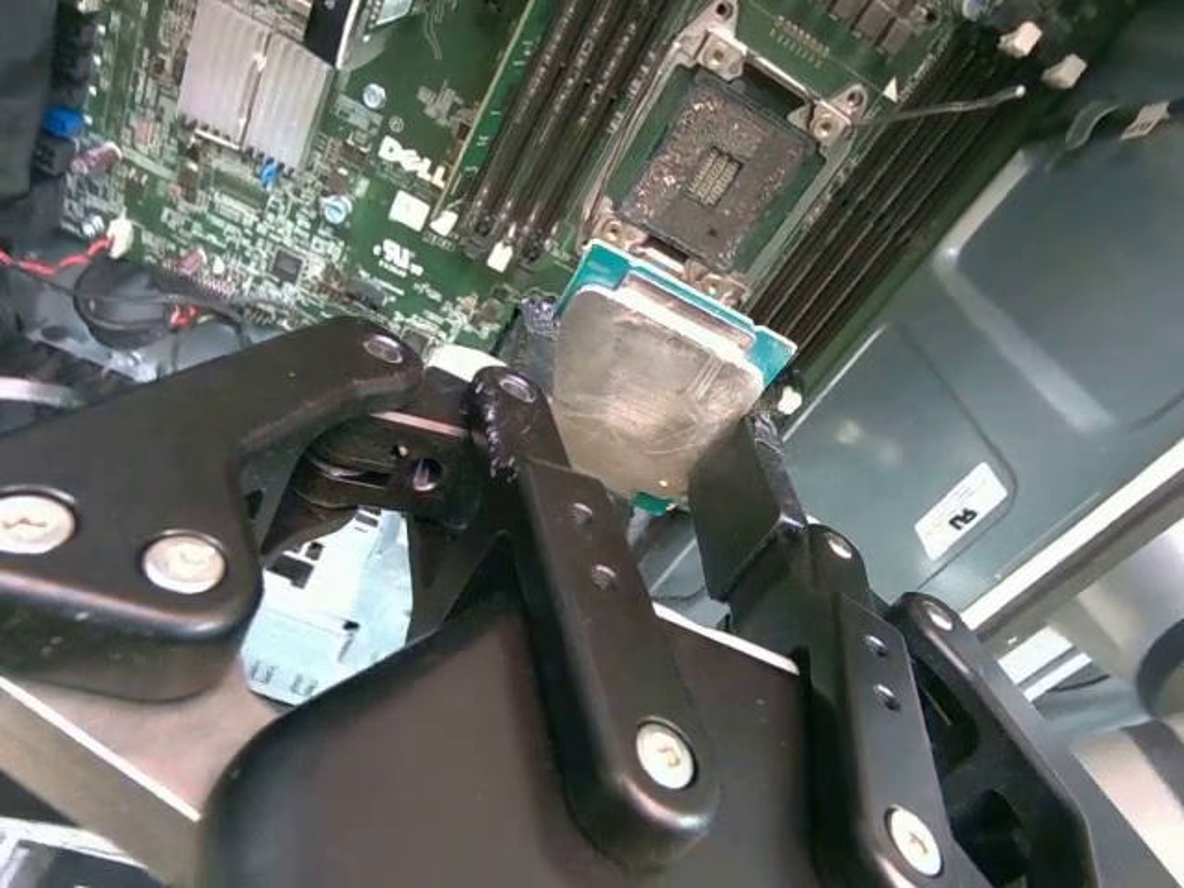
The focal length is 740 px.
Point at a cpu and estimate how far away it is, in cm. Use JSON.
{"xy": [657, 378], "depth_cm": 14.4}
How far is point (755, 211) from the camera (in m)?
0.278
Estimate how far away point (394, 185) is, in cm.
27.8
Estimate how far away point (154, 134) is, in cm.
26.7
